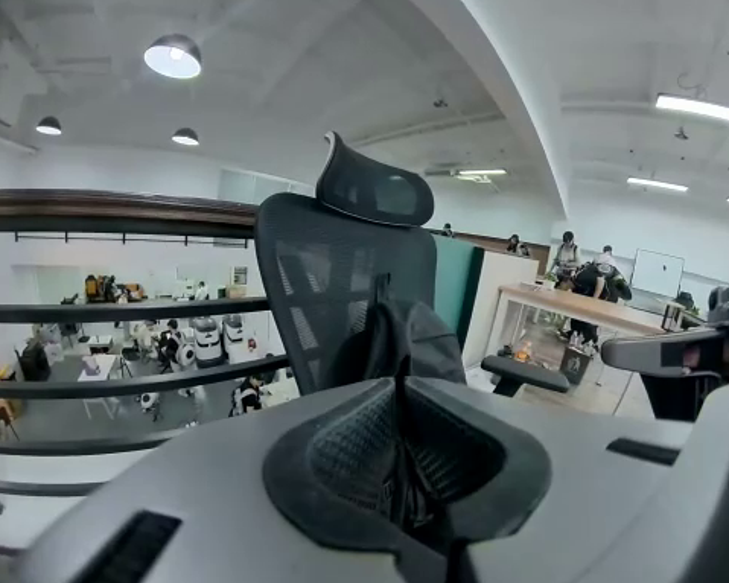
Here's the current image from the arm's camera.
What's the camera depth reading for the point at x=483, y=268? (in inches)
41.9

Tell me how far it is between the point at x=265, y=241 and the point at x=583, y=356. (in inches)
90.3

What is the distance between the camera and the point at x=378, y=315? (in inches)
16.8

Say the depth of the point at x=296, y=318. (in inches)
13.4

Who's farther from the camera here, the point at x=265, y=241 or the point at x=583, y=356?
point at x=583, y=356

